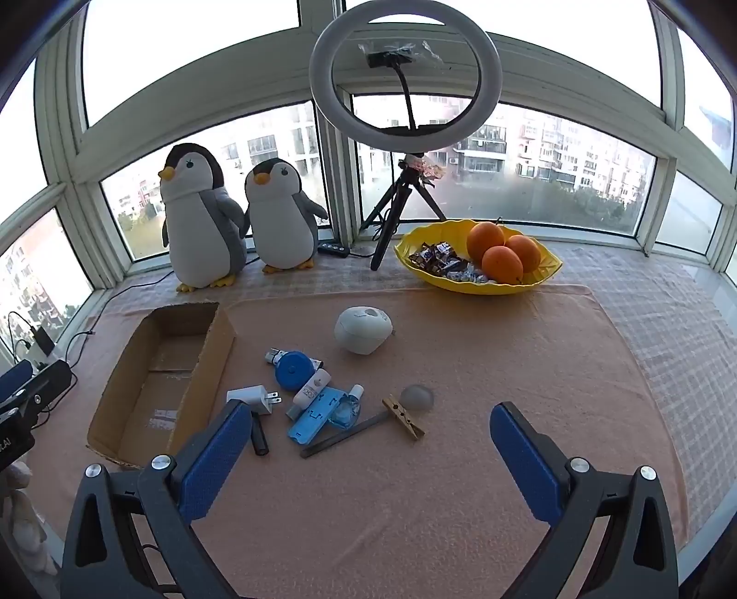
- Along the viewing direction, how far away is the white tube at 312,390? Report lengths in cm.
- Roughly 31.6 centimetres
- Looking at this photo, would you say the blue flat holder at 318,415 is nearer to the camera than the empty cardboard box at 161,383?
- Yes
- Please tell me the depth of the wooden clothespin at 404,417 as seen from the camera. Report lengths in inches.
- Roughly 11.3 inches
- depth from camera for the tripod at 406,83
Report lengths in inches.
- Roughly 11.6 inches
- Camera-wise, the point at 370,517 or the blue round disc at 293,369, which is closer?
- The point at 370,517
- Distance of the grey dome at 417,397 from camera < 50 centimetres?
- Yes
